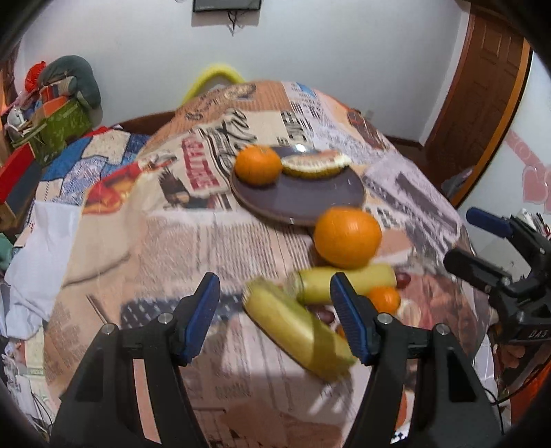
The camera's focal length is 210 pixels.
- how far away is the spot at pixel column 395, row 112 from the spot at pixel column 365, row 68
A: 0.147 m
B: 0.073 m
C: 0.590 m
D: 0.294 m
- C
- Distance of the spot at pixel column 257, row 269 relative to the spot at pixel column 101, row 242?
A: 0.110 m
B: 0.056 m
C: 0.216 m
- C
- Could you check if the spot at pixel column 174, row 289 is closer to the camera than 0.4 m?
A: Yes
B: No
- A
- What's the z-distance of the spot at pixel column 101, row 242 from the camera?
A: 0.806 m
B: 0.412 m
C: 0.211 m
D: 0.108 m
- C
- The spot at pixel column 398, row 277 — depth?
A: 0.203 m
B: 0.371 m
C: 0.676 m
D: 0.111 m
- A
